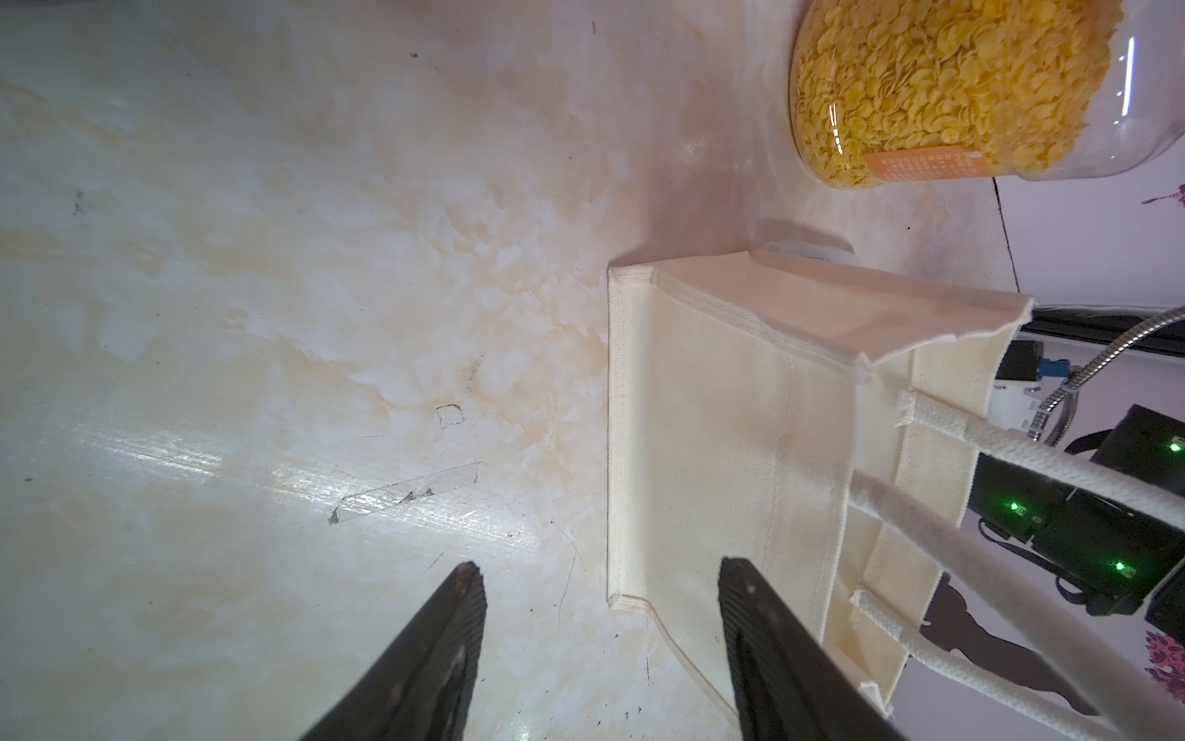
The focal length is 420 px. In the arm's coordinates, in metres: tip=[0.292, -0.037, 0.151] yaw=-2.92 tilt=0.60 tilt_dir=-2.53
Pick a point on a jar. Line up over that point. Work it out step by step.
Jar: pixel (948, 83)
Going straight down, the gripper lands at: (449, 402)
Gap right in the picture ~ 0.242 m
Gap up in the picture ~ 0.147 m
Picture right, in the arm's axes = (cos(yaw), sin(yaw)) = (cos(-2.92), sin(-2.92)) = (-0.976, -0.220)
Picture up, in the arm's axes = (-sin(yaw), cos(yaw)) = (0.220, -0.976)
Move = gap right * picture right + gap up * picture up = 0.242 * (-0.976, -0.220) + 0.147 * (0.220, -0.976) = (-0.204, -0.197) m
Goal = tip + move = (0.292, -0.037) + (-0.204, -0.197) = (0.088, -0.234) m
Distance to move = sqrt((-0.204)**2 + (-0.197)**2) = 0.284 m
Lined up to begin with (within 0.02 m)? 0.284 >= 0.02, so no
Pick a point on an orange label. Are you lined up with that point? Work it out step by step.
Orange label: pixel (924, 163)
Going straight down, the gripper lands at: (449, 402)
Gap right in the picture ~ 0.273 m
Gap up in the picture ~ 0.116 m
Picture right, in the arm's axes = (cos(yaw), sin(yaw)) = (cos(-2.92), sin(-2.92)) = (-0.976, -0.220)
Picture up, in the arm's axes = (-sin(yaw), cos(yaw)) = (0.220, -0.976)
Move = gap right * picture right + gap up * picture up = 0.273 * (-0.976, -0.220) + 0.116 * (0.220, -0.976) = (-0.241, -0.173) m
Goal = tip + move = (0.292, -0.037) + (-0.241, -0.173) = (0.051, -0.210) m
Distance to move = sqrt((-0.241)**2 + (-0.173)**2) = 0.297 m
Lined up (within 0.02 m)? 0.297 >= 0.02, so no
